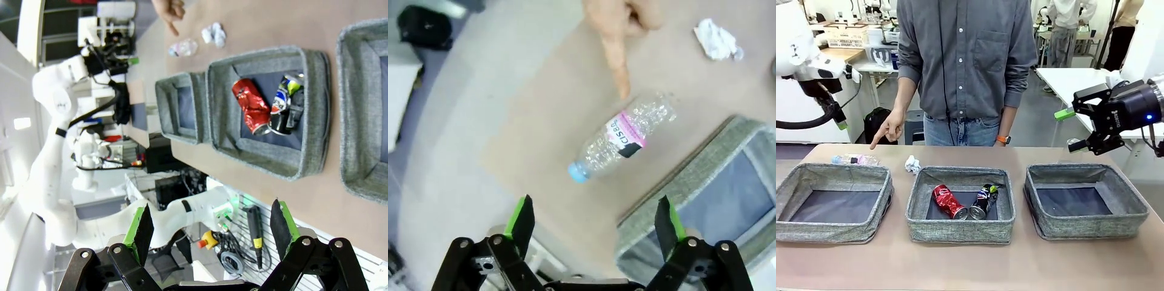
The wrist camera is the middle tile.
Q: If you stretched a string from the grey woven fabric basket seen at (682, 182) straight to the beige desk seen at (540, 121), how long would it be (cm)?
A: About 23.1 cm, straight-line.
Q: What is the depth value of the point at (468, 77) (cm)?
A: 136.4 cm from the camera.
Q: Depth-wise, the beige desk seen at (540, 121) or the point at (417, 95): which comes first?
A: The beige desk seen at (540, 121) is the nearer one.
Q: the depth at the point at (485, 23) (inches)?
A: The depth is 49.0 in.
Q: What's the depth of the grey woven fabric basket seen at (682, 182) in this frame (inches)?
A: That's 10.4 in.
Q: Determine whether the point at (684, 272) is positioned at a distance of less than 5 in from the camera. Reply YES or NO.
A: YES.
